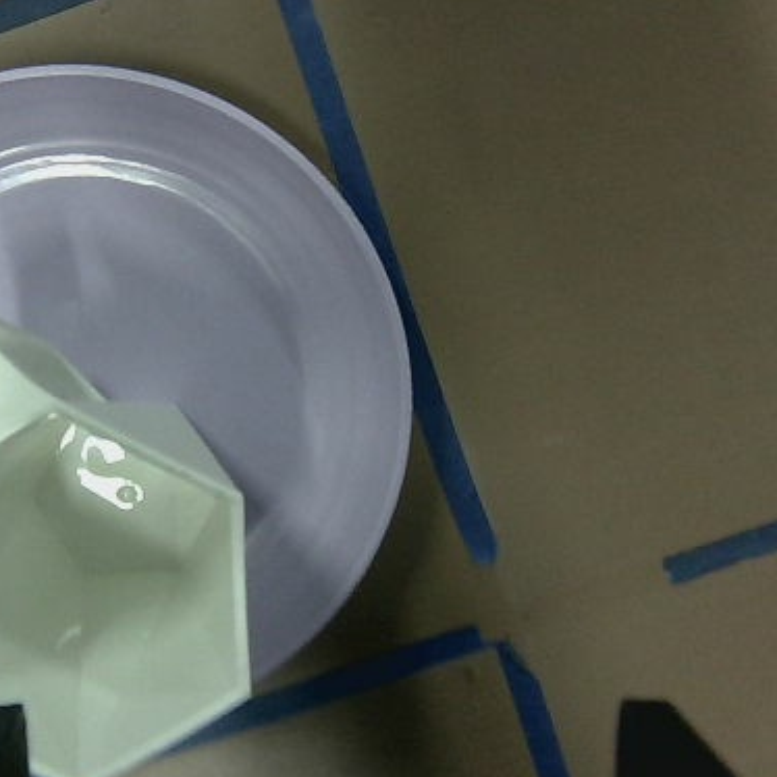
Looking at this photo, what's the depth of the plate at <269, 320>? Measure in cm. Around 30.1 centimeters.
Say whether I should move up or down, in my camera's view, to point at the plate at <269, 320>. Up, in the camera frame.
Side offset from my fingertips to the plate at <269, 320>? Measure in cm. Just about 0.7 centimeters to the left.
